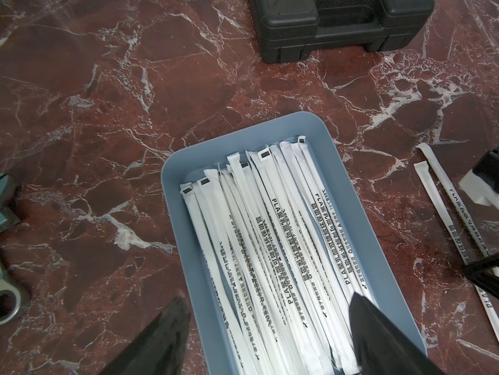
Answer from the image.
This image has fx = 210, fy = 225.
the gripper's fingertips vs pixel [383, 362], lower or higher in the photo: higher
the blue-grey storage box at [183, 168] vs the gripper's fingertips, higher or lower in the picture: higher
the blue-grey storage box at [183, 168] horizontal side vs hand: left
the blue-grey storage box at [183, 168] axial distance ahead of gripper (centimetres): 16.1
